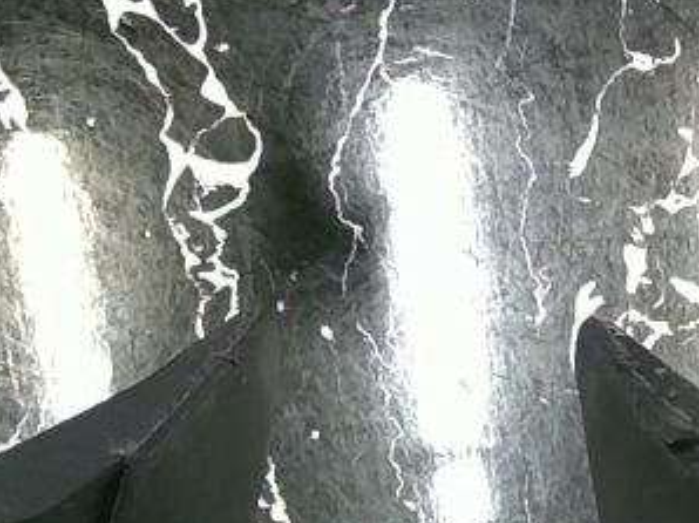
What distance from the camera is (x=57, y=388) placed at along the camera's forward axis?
0.848 ft

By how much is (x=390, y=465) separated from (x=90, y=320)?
94 millimetres

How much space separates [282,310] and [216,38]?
0.077 metres

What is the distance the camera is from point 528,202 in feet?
0.863

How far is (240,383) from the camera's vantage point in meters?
0.126

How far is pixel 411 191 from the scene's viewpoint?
0.259 m

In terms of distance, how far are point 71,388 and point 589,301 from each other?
0.490 ft

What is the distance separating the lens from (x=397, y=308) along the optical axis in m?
0.264

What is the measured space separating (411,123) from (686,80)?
0.084 meters

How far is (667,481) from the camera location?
0.099 meters

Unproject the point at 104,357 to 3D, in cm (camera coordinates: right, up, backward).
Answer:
(-6.6, -2.6, -25.9)

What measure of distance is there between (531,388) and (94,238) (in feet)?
0.432

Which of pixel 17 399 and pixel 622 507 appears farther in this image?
pixel 17 399

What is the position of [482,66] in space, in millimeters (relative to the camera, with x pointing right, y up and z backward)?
(38, 55, -255)

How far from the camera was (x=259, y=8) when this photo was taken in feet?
0.810

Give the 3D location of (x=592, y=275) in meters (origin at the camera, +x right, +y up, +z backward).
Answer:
(0.073, -0.004, -0.268)

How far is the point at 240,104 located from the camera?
0.251 m

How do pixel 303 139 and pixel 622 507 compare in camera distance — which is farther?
pixel 303 139

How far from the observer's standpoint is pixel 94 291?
0.255m

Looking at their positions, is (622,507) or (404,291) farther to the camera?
(404,291)
